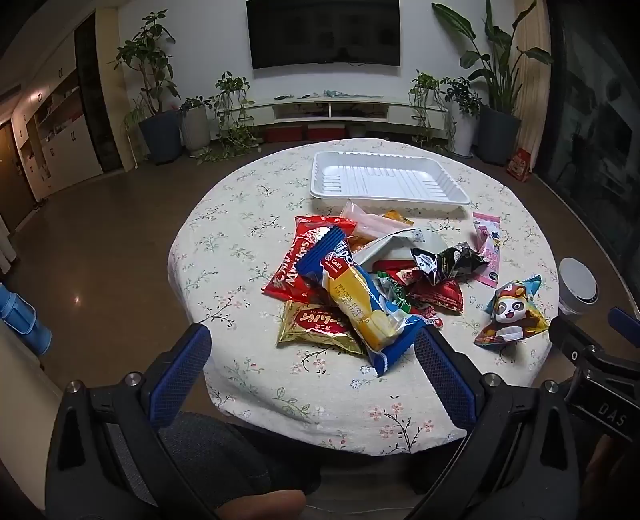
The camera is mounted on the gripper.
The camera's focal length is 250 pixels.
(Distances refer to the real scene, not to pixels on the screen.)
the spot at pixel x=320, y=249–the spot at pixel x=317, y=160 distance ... 34 cm
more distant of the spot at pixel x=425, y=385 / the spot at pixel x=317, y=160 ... the spot at pixel x=317, y=160
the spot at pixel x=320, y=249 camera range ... 27 cm
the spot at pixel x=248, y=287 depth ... 32 cm
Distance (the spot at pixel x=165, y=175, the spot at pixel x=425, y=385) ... 263 cm
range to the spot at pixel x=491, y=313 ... 25 cm
